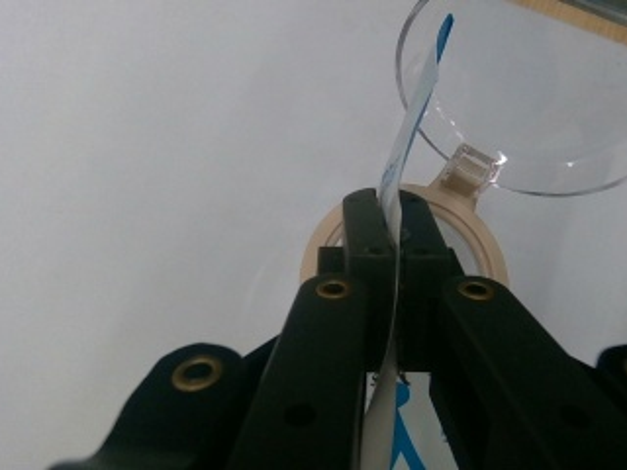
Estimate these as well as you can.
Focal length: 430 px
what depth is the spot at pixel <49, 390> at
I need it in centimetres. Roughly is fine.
25
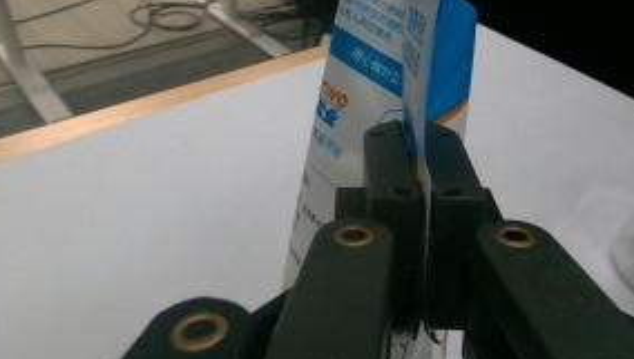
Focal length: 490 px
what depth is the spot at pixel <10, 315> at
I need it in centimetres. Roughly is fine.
26
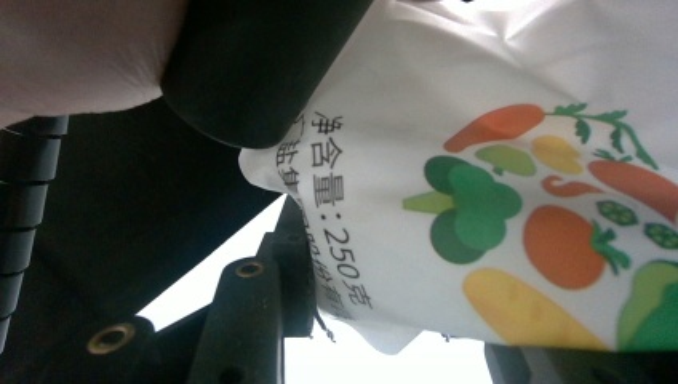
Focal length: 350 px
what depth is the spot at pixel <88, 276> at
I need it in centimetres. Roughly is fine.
91
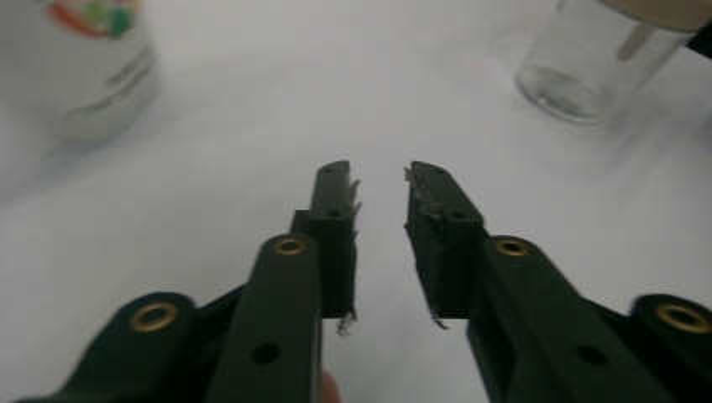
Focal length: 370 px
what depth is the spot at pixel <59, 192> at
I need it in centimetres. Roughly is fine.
16
